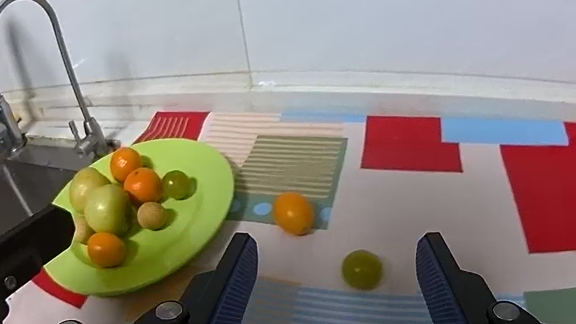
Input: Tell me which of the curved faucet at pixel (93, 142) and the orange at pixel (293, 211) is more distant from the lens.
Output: I think the curved faucet.
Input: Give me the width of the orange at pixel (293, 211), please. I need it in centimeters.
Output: Looks like 3.8 centimeters.
